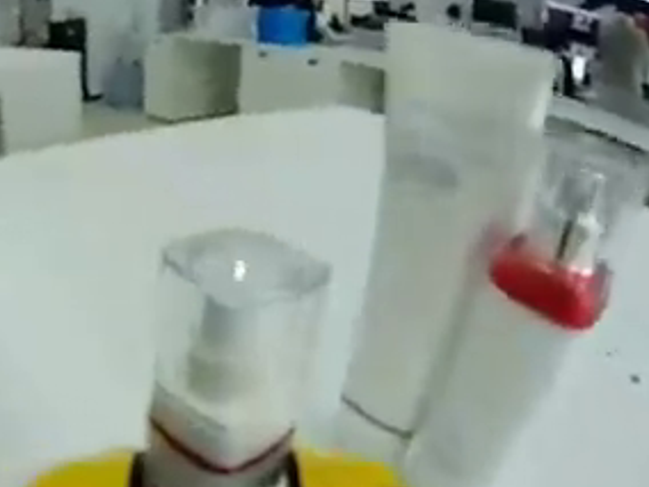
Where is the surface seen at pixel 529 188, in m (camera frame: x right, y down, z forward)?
(0.064, -0.016, 0.137)

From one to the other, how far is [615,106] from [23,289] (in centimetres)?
352.8

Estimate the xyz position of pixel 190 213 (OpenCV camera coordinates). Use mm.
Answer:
(-124, -28, 435)

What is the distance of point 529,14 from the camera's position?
185.00 inches

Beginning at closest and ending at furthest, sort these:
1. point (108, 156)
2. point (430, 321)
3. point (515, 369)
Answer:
point (515, 369) → point (430, 321) → point (108, 156)

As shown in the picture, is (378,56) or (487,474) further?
(378,56)

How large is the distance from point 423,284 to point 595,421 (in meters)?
0.189

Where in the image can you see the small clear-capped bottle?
[218,412]

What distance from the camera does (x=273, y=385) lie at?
0.086 m

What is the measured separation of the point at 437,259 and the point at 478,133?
43 millimetres

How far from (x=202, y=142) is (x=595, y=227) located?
2.000 ft

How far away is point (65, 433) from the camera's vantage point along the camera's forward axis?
189 mm

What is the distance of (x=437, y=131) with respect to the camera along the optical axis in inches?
5.92

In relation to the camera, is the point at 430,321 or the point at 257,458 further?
the point at 430,321

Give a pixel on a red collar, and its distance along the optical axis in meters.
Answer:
(549,284), 0.125 meters

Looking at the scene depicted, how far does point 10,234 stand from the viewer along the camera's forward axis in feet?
1.143

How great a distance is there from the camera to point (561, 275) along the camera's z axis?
124 mm

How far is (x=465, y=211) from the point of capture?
151 mm

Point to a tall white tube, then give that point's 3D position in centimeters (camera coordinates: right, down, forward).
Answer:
[444, 232], at (4.0, -0.4, 15.6)

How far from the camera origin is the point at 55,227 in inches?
14.61
